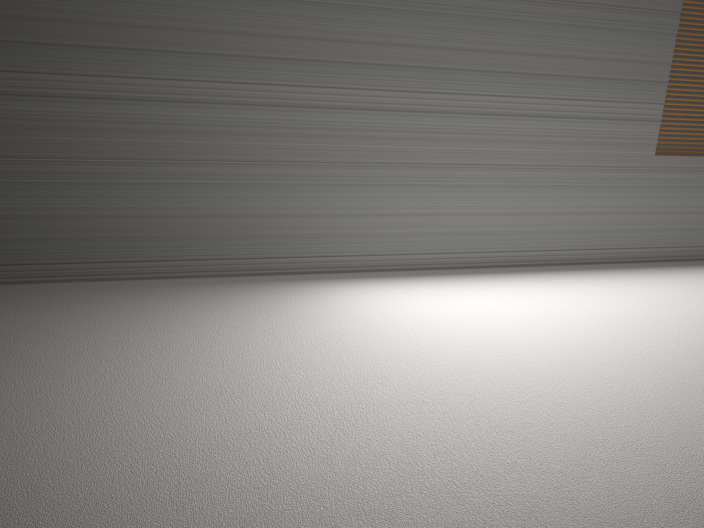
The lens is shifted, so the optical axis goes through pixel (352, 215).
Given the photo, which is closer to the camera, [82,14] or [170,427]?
[170,427]

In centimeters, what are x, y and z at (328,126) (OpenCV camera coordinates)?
(-12, -44, 301)

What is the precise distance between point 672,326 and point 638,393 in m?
0.77

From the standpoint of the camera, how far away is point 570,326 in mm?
2733

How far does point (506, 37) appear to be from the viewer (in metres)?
3.14

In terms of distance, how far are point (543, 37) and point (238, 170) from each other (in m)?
1.73

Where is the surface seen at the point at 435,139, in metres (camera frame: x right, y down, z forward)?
(0.44, -0.39, 3.18)

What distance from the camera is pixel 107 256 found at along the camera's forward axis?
289 centimetres

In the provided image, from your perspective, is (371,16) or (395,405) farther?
(371,16)

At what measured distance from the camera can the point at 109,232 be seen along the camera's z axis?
2866 mm

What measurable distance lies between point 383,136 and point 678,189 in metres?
1.92

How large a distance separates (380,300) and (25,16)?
6.50ft

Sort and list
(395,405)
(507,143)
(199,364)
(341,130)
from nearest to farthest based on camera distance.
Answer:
1. (395,405)
2. (199,364)
3. (341,130)
4. (507,143)

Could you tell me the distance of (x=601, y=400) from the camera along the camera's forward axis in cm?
212

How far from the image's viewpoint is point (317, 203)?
10.2ft

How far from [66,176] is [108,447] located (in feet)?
4.81

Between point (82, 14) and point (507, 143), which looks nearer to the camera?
point (82, 14)

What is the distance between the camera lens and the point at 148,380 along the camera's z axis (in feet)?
6.79

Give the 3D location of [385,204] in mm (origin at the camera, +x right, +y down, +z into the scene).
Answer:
(175, -57, 3196)

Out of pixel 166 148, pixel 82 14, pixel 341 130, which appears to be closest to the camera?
pixel 82 14

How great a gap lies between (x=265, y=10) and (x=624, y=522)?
239 centimetres

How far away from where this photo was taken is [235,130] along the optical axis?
2898 millimetres

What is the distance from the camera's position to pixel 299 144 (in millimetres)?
2996
